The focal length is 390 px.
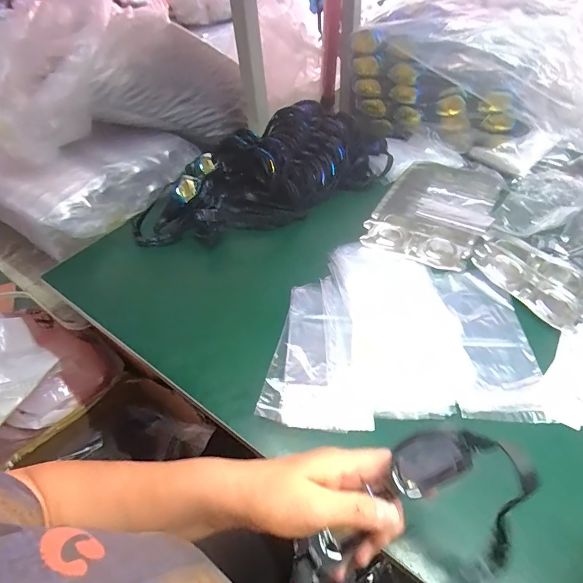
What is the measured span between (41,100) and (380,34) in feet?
2.113

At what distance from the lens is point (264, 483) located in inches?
11.40

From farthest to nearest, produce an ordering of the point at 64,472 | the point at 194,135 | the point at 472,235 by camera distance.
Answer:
1. the point at 194,135
2. the point at 472,235
3. the point at 64,472

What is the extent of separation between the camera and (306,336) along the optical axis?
0.513m

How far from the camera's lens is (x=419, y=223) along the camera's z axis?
0.608m

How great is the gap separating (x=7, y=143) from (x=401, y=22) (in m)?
0.758

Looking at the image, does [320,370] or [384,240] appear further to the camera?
[384,240]

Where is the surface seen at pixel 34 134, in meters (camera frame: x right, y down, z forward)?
(-0.407, -0.249, 0.626)

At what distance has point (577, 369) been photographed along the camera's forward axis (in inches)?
17.74

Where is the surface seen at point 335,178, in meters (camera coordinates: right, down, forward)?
(0.081, -0.207, 0.721)

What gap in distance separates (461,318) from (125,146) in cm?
63.9

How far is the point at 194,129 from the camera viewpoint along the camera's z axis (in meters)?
0.794

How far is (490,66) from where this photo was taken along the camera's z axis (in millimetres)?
729

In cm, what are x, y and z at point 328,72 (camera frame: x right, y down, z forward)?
(9.3, -55.1, 99.2)

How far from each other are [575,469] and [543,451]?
0.030 meters

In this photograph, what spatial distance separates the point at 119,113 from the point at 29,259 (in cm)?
36.5

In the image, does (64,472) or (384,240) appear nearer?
(64,472)

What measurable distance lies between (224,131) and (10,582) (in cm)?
80.3

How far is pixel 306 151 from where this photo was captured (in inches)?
28.29

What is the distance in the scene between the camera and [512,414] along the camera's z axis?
417mm

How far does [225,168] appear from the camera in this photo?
0.738 m

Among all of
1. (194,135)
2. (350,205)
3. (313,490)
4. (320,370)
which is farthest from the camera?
(194,135)

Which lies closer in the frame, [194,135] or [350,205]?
[350,205]
